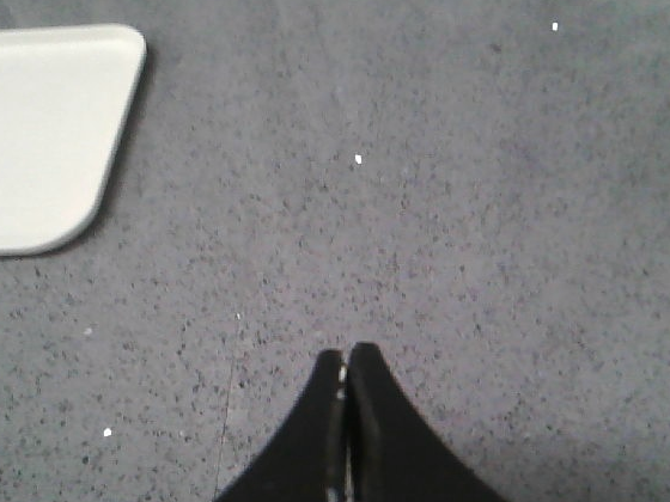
The range from the camera to the spot at x=298, y=232 is 34.3cm.
The picture puts the spot at x=354, y=287 at a depth of 31.9cm.
The picture puts the spot at x=422, y=38 at a depth of 44.3cm.
